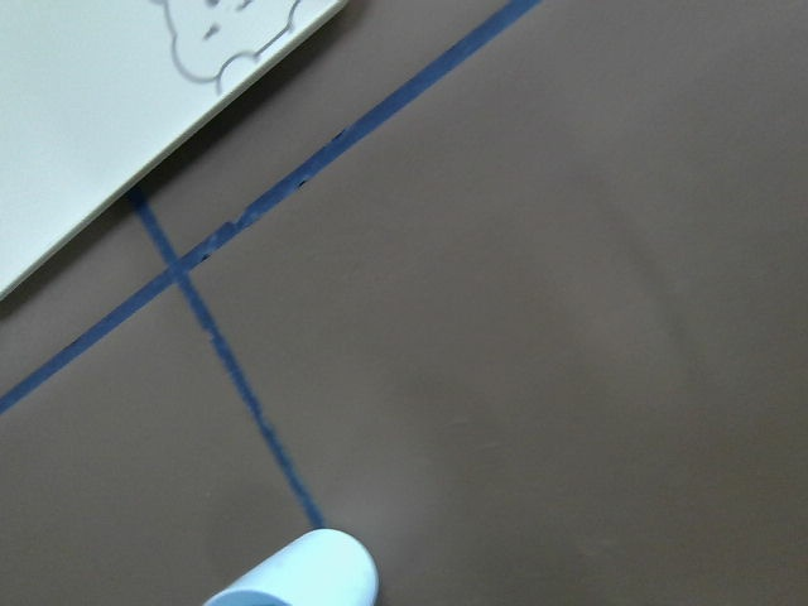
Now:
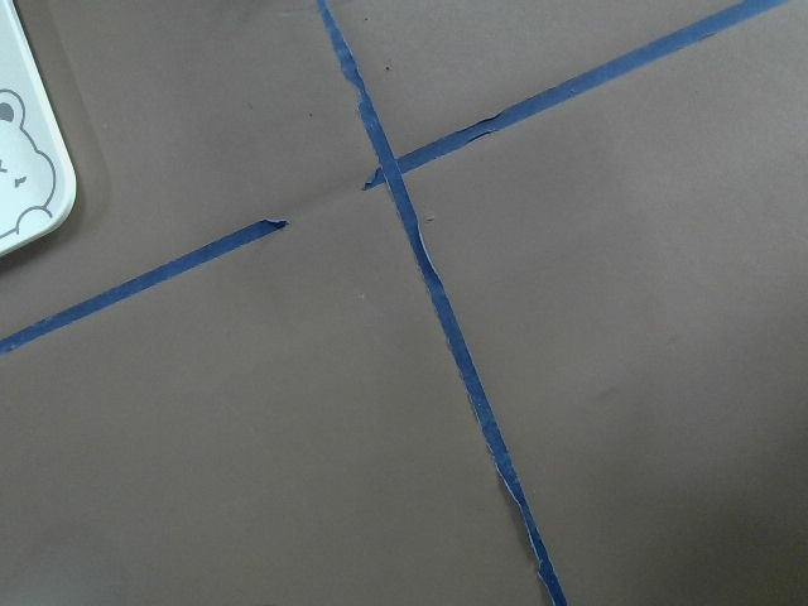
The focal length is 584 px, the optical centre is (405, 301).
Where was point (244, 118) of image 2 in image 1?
out of view
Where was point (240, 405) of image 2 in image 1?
[571, 215]
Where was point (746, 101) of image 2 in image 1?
out of view
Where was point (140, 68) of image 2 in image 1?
out of view
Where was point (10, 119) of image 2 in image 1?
out of view
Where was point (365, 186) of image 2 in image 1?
out of view
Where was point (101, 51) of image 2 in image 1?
out of view
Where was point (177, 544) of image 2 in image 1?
[512, 406]
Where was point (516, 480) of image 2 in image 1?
out of view
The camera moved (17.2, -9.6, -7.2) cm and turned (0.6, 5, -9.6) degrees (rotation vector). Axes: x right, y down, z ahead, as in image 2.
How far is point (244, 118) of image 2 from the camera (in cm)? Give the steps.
In image 1: out of view, so can't triangulate
Depth ≈ 37.3 cm
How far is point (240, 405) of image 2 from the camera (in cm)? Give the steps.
In image 1: (571, 215)
Lens distortion: small
With the camera's turn undone = (571, 215) rotated by (-0.6, -5, 9.6) degrees = (528, 247)
Disparity in x = 528 - 240 = 288 px
Pixels from centre = 528 - 405 = 123 px
Depth = (focal length · move right - pixels from centre · move ahead) / disparity = (584 · 17.2 - 123 · (-7.2)) / 288 = (10044.8 - (-885.6)) / 288 = 10930.4 / 288 = 38.0 cm
